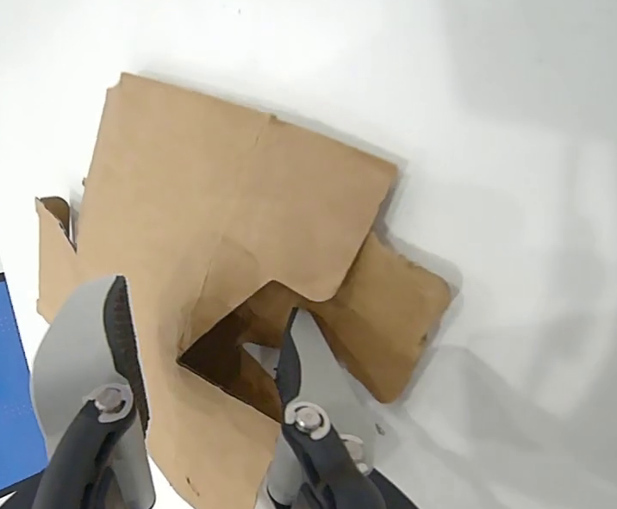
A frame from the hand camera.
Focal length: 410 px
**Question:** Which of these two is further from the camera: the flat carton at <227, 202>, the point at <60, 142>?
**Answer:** the point at <60, 142>

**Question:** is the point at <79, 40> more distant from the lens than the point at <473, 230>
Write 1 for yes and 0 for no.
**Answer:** 1

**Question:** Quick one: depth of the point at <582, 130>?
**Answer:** 8.4 cm

